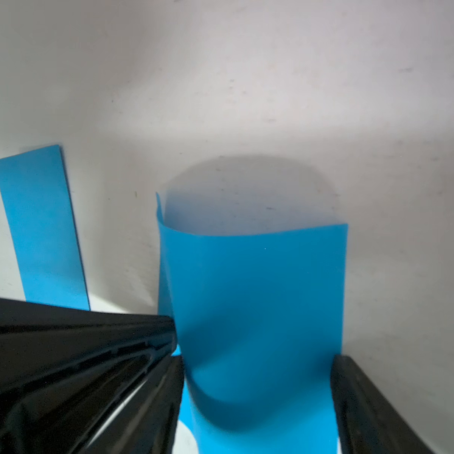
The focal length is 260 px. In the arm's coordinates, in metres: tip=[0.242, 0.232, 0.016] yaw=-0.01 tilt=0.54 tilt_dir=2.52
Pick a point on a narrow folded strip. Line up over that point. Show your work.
Narrow folded strip: pixel (41, 228)
Where the gripper would land: (257, 366)
Error right in the image: about -0.167 m
Error up in the image: about 0.034 m
Image right, in the arm's axes = (cos(yaw), sin(yaw)) = (cos(-0.01), sin(-0.01)) = (1.000, -0.010)
Image up, in the arm's axes = (-sin(yaw), cos(yaw)) = (0.010, 1.000)
Move = error right * image right + error up * image up = -0.167 * (1.000, -0.010) + 0.034 * (0.010, 1.000) = (-0.167, 0.036) m
Target = tip + move = (0.242, 0.232) + (-0.167, 0.036) = (0.075, 0.268) m
Length of the move = sqrt((-0.167)^2 + 0.036^2) = 0.171 m
Already lined up (within 0.02 m)? 0.171 >= 0.02, so no
